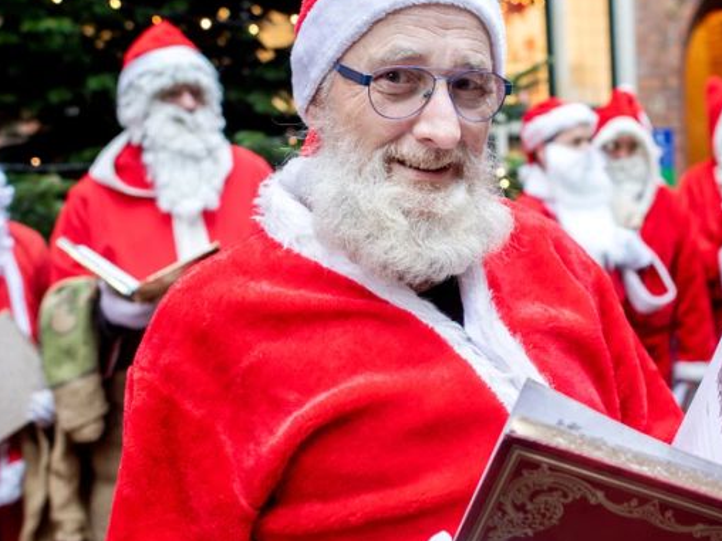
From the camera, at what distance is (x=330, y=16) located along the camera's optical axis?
4.70ft

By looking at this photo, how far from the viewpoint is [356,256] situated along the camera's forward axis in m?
1.38

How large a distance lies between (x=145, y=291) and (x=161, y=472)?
144 centimetres

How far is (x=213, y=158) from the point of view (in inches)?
140

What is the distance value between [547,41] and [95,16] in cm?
706

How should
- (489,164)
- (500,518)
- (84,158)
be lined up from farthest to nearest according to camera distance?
1. (84,158)
2. (489,164)
3. (500,518)

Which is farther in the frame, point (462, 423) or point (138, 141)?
point (138, 141)

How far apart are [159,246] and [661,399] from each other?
2.26 metres

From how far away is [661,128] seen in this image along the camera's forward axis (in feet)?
32.6

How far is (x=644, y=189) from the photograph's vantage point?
427cm

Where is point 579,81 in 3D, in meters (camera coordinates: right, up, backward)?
(2.59, 2.23, -10.28)

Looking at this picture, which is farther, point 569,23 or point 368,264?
point 569,23

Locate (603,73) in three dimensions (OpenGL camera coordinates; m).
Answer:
(2.91, 2.36, -10.40)

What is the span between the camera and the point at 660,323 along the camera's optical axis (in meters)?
3.94

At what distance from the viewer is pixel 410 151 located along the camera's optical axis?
1385 millimetres

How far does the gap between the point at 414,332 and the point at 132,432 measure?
47cm

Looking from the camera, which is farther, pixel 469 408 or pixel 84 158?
pixel 84 158

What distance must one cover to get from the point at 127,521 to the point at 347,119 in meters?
0.72

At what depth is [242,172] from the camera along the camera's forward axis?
3620mm

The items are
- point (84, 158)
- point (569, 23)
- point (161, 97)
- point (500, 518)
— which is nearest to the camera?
point (500, 518)

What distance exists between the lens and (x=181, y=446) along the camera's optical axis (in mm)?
1359

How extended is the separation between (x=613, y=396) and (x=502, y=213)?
1.25ft

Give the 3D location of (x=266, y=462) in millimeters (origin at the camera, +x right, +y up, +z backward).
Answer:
(-139, -283, -1274)
